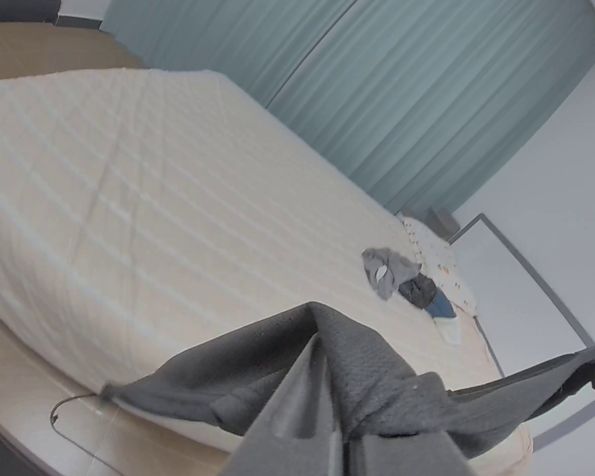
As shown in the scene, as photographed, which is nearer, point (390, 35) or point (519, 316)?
point (519, 316)

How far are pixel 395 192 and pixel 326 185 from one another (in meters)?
0.919

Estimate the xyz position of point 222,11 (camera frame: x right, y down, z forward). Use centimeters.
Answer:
(-57.8, -150.0, 142.6)

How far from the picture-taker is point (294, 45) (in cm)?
149.1

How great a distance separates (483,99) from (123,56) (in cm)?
273.6

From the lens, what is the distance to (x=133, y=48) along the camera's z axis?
5.386ft

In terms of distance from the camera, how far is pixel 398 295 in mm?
971

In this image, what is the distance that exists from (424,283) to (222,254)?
78.7 cm

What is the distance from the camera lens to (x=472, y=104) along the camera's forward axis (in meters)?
1.498

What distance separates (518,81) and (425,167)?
1011mm

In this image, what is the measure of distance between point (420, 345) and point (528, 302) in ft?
2.558

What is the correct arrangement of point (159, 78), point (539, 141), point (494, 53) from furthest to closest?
point (539, 141), point (494, 53), point (159, 78)

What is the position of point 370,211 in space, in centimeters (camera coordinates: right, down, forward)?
(41.5, -15.0, 148.6)

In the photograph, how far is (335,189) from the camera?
1.340 meters

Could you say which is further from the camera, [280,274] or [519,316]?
[519,316]

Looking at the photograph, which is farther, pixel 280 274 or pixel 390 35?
pixel 390 35

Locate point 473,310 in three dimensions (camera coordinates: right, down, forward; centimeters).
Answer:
(95.4, 43.8, 128.0)

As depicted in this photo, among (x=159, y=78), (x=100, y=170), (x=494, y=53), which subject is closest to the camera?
(x=100, y=170)

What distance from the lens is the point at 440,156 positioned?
1.748 meters

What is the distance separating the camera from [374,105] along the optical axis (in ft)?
5.349

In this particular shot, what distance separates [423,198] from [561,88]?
1.527 m

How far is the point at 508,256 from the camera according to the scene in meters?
1.295

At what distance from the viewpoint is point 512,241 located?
1334mm
